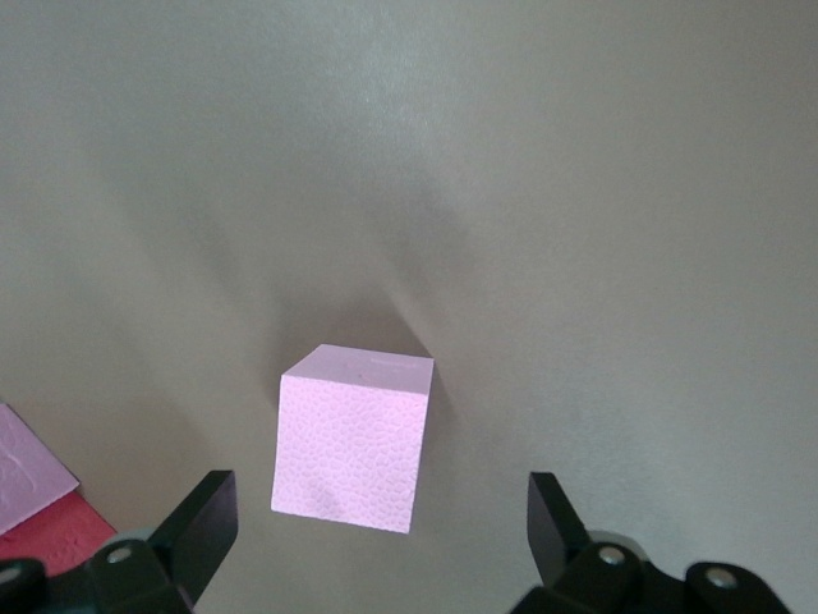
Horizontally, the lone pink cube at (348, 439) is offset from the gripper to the left.
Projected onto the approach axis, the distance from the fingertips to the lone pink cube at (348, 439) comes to 38 mm.
